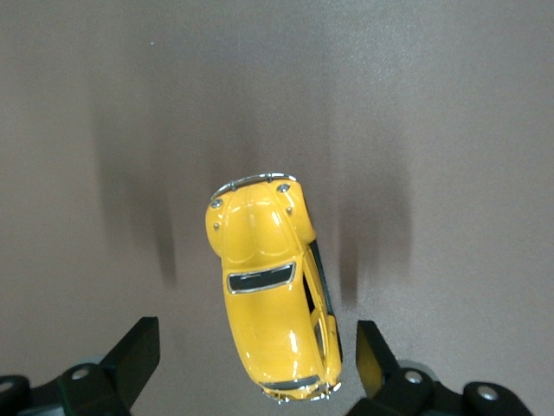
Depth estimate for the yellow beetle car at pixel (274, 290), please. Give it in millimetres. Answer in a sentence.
The z-distance from the camera to the yellow beetle car at pixel (274, 290) is 137 millimetres.
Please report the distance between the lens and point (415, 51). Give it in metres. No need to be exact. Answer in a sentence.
The depth of point (415, 51) is 0.15 metres.
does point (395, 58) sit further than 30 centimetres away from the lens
no
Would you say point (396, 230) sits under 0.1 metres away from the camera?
no
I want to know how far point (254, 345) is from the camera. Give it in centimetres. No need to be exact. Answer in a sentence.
The camera sees point (254, 345) at a depth of 14 centimetres.
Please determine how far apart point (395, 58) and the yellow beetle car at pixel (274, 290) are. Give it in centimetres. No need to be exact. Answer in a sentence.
Taking depth into account, point (395, 58) and the yellow beetle car at pixel (274, 290) are 11 centimetres apart.
